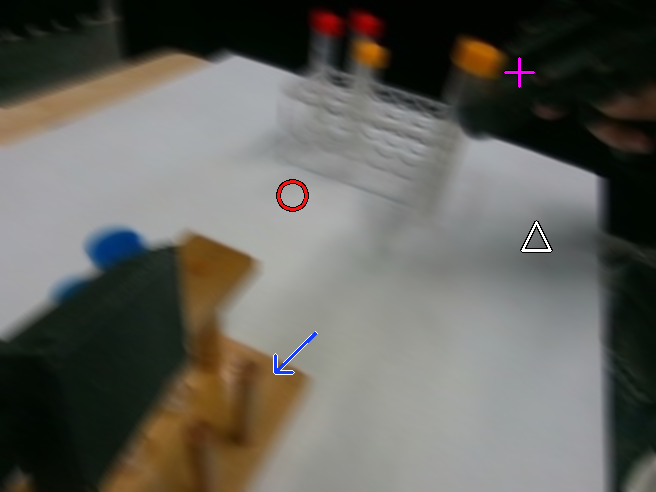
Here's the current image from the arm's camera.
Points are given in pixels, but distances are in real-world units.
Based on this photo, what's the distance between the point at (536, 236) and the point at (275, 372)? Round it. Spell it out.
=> twenty-seven centimetres
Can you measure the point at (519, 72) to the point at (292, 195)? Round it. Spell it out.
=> twenty-one centimetres
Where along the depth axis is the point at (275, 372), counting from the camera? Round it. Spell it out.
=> twenty-four centimetres
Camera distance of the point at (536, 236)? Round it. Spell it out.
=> thirty-eight centimetres
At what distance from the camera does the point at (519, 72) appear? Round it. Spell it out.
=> twenty-three centimetres
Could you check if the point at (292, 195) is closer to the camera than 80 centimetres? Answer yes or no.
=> yes
